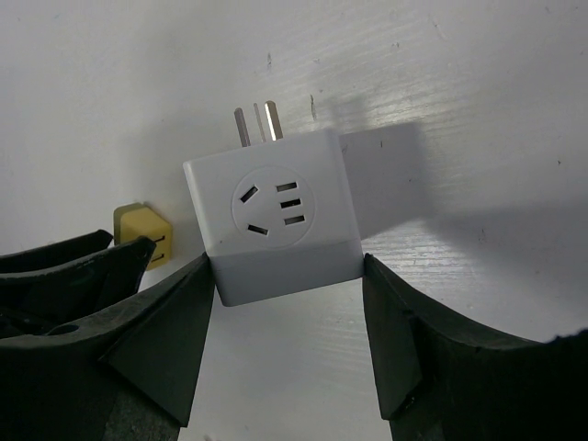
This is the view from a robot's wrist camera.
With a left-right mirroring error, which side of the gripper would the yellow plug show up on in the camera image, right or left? Right
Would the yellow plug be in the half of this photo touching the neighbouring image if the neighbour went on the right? No
